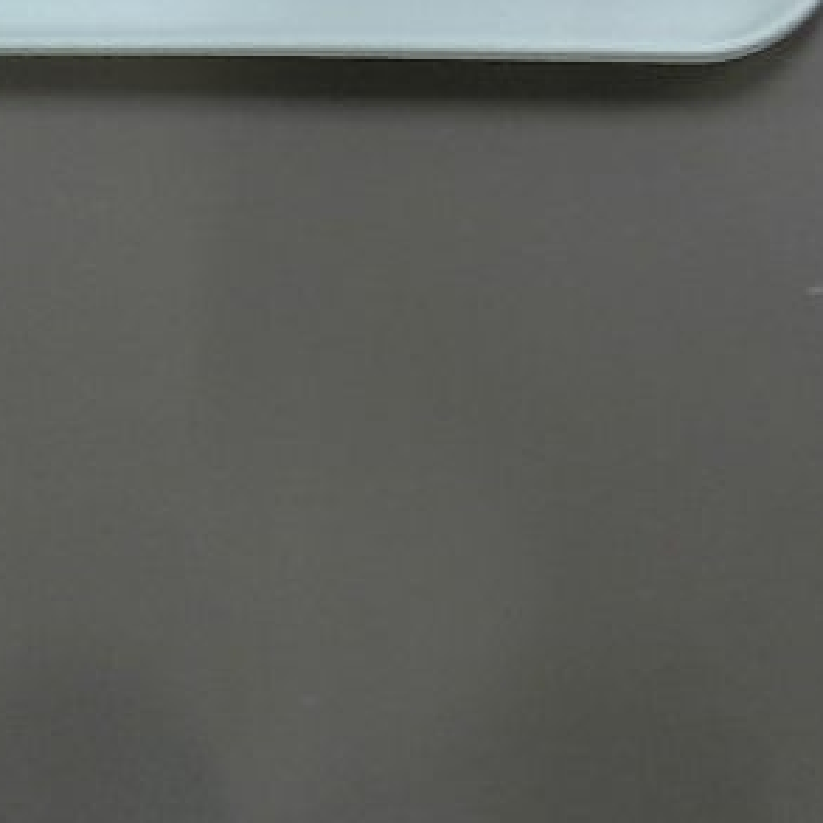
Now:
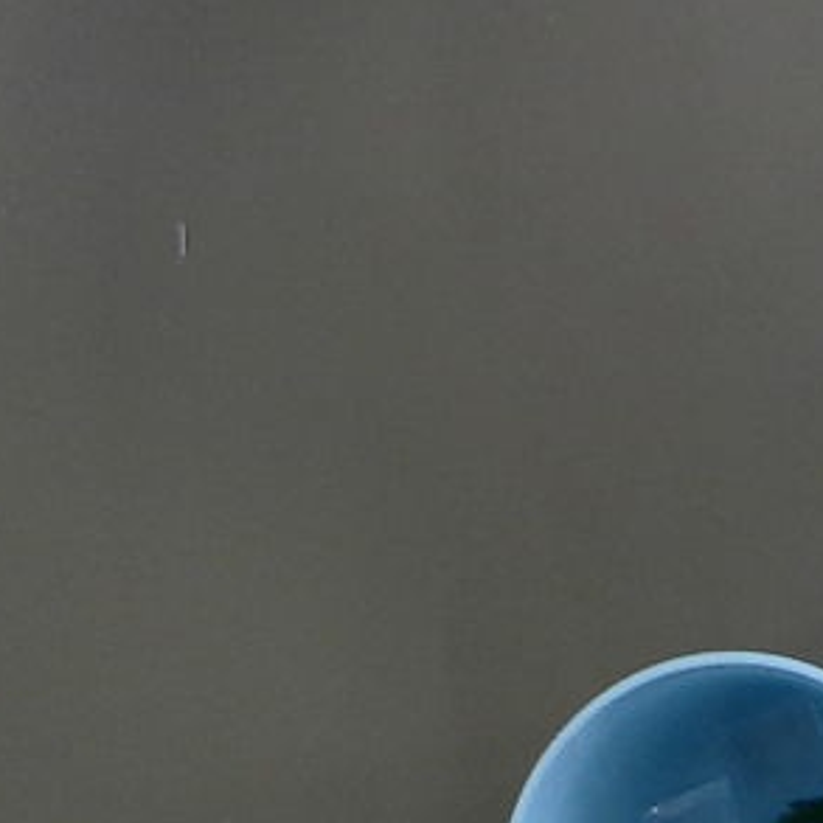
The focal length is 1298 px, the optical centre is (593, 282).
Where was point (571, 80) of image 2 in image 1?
[104, 275]
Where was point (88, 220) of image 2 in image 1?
out of view
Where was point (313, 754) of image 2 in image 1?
out of view
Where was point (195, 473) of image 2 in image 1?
out of view
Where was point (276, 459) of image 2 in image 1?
out of view
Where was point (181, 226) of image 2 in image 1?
out of view
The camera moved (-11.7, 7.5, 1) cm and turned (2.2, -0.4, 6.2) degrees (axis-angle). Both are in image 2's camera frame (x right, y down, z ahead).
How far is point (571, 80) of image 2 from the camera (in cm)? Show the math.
Match in image 1: (104, 275)
Lens distortion: small
With the camera's turn undone = (104, 275) rotated by (-2.2, 0.4, -6.2) degrees = (118, 377)
Shift in x = 118 − 571 = -453 px
Pixels from centre = 118 − 593 = -475 px
Depth = (focal length × move right − pixels from centre × move ahead) ÷ shift = (1298 × (-11.7) − (-475) × 1) ÷ (-453) = (-15186.6 − (-475)) ÷ (-453) = -14711.6 ÷ (-453) = 32.5 cm
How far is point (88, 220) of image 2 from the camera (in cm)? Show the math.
Match in image 1: out of view, so can't triangulate
Estimated depth ≈ 34.7 cm
